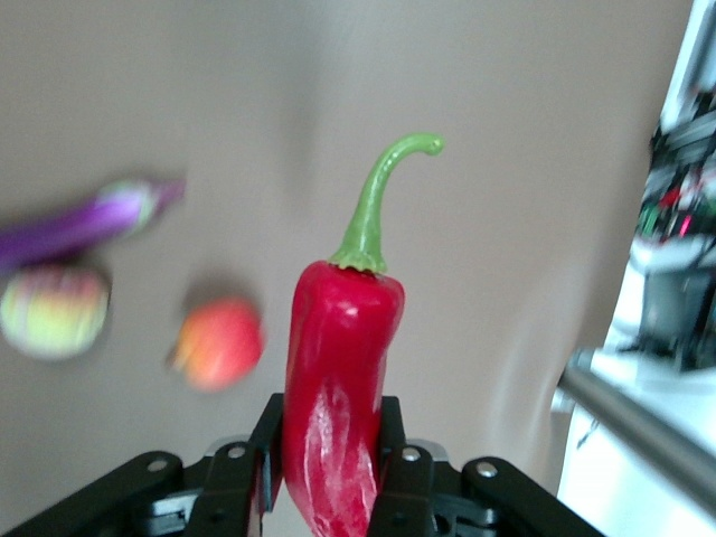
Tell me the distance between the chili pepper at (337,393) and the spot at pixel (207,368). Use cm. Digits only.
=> 29.6
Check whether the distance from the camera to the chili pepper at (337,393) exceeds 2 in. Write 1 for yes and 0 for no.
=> 1
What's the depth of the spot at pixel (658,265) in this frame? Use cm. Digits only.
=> 49.3
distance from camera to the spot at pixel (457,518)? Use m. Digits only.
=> 0.106
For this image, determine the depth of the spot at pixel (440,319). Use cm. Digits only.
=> 48.1
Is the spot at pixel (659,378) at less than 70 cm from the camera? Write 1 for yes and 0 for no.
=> 1
